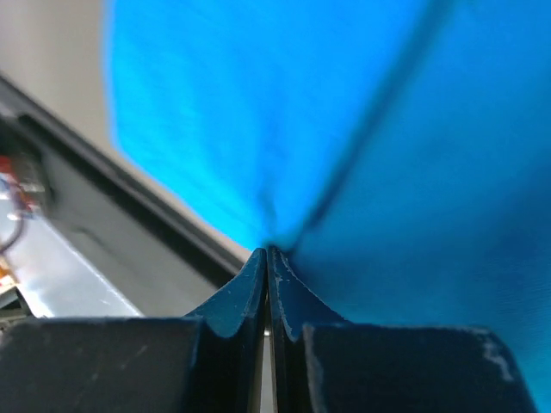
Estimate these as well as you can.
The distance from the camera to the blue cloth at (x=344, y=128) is 98 millimeters.
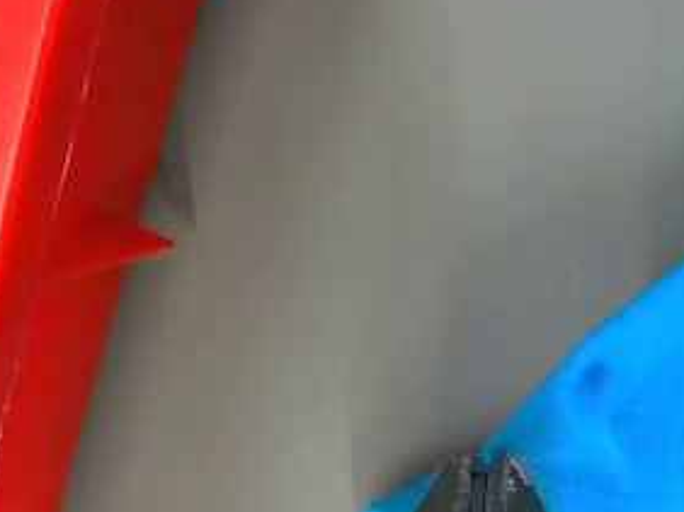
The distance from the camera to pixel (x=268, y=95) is 216 millimeters.
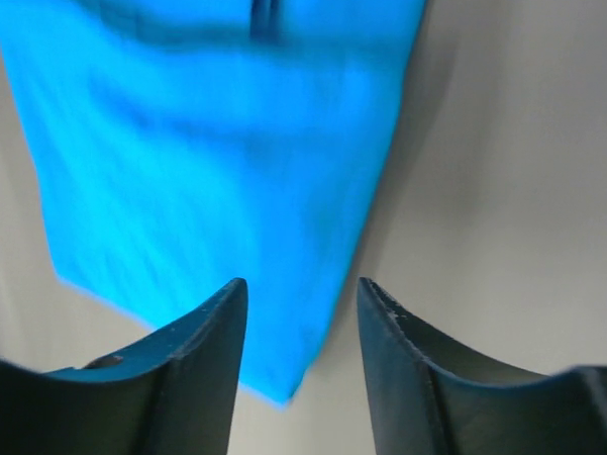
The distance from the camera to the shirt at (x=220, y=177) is 192 millimeters.
